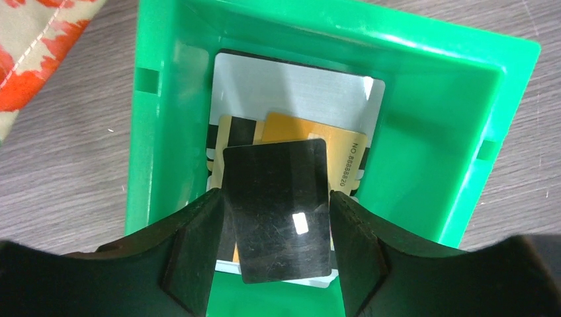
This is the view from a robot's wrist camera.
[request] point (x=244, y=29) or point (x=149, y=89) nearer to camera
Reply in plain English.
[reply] Point (x=149, y=89), it seems.
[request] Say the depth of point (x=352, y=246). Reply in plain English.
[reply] That's 0.101 metres.
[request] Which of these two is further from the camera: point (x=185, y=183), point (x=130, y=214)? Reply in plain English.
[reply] Farther: point (x=185, y=183)
